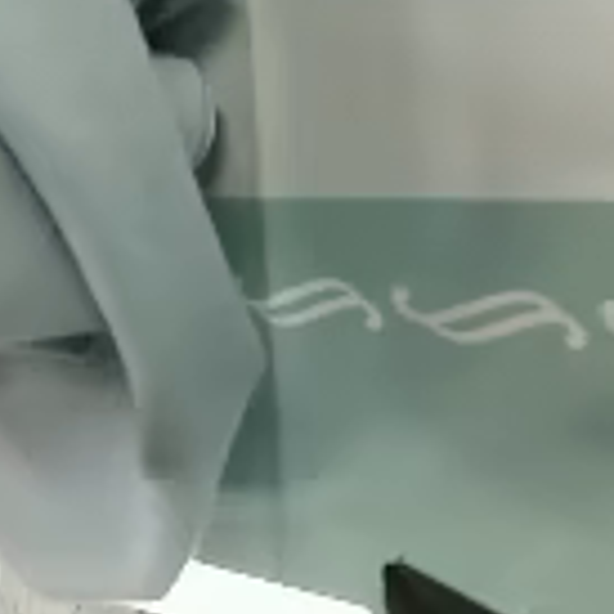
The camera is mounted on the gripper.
### Tell me the distance from the viewpoint to the surface at 378,557. Roughly is fine.
Roughly 20 cm

### In three-dimensional space, how far apart are the surface at 262,266 and the surface at 289,64? Roughly is fine.
Roughly 4 cm

### Let me know the depth of the surface at 289,64. Roughly is fine.
Roughly 19 cm

### From where this photo was taken, how far away is the surface at 401,432? Roughly is fine.
Roughly 19 cm

